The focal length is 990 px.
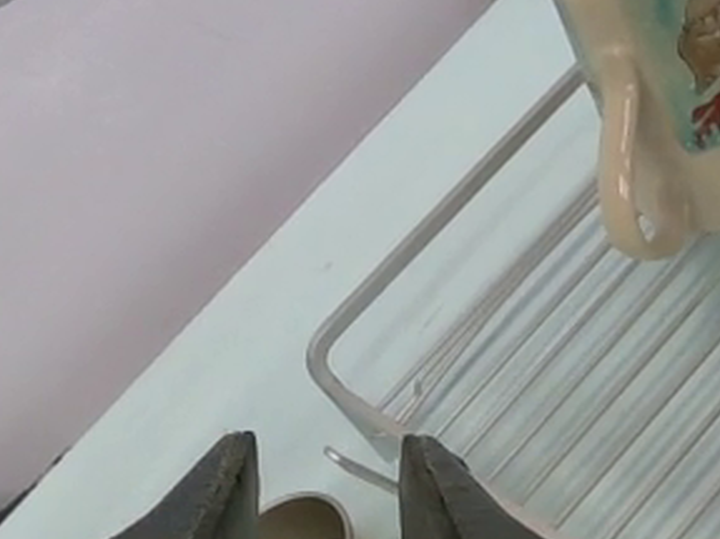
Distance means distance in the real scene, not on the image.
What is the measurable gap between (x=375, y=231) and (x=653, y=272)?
255 mm

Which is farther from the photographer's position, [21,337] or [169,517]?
[21,337]

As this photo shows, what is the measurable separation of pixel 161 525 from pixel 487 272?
0.539 meters

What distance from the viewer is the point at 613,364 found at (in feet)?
1.684

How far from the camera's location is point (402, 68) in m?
0.951

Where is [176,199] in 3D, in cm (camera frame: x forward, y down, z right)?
(85.6, -6.0, -16.0)

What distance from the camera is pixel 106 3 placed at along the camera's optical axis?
2.606 feet

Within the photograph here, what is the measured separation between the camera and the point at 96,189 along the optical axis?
2.679ft

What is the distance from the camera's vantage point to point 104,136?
2.666ft

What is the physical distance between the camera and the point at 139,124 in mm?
826

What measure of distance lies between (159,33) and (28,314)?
256mm

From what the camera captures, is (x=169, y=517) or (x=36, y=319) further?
(x=36, y=319)

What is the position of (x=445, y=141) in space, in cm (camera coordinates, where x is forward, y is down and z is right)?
(78.6, -10.0, 6.6)

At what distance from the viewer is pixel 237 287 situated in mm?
811

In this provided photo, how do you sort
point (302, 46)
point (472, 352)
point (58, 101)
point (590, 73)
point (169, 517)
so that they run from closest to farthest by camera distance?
point (169, 517) < point (590, 73) < point (472, 352) < point (58, 101) < point (302, 46)

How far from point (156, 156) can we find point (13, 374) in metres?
0.219

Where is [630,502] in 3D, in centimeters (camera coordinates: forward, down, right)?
(44.6, 10.7, 12.4)

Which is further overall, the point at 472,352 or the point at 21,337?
the point at 21,337

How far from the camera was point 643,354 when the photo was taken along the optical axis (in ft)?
1.656

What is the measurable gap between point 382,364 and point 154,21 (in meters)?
0.375

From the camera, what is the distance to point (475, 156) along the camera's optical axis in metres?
0.740

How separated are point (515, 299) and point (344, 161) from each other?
12.11 inches

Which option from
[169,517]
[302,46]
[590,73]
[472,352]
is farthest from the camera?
[302,46]
